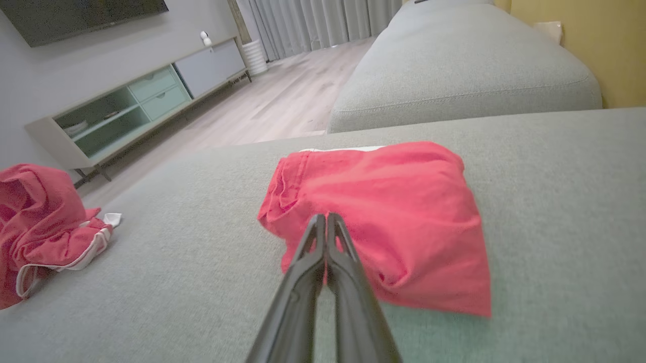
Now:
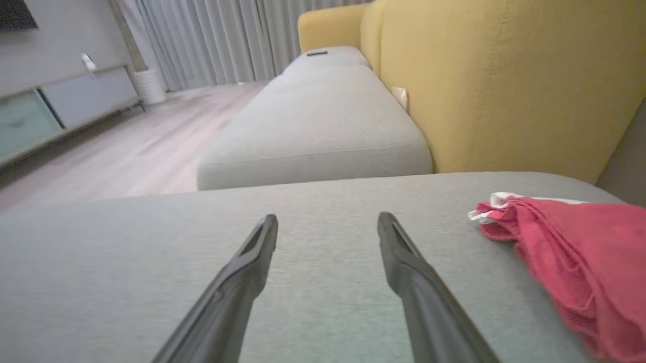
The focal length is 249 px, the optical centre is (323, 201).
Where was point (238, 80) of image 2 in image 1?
[332, 43]
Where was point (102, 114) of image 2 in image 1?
[220, 85]
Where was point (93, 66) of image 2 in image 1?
[209, 42]
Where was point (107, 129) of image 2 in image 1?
[223, 99]
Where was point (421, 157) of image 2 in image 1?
[592, 96]
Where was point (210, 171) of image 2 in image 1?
[344, 119]
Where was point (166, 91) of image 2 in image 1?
[267, 61]
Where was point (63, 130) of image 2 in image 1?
[192, 100]
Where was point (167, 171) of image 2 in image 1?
[279, 132]
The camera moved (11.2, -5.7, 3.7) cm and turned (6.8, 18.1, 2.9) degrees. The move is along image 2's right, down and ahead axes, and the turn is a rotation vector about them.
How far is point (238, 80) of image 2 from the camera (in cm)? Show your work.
Same point in image 1: (332, 43)
Lens distortion: small
Corrected for the turn = (332, 43) rotated by (-6.8, -18.1, -2.9) degrees = (246, 78)
Disparity in x = 246 - 238 = 8 px, too small to triangulate
Estimated depth ≈ 351.6 cm
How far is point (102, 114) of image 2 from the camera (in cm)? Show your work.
Same point in image 1: (220, 85)
Lens distortion: too large to triangulate
Estimated depth ≈ 217.6 cm
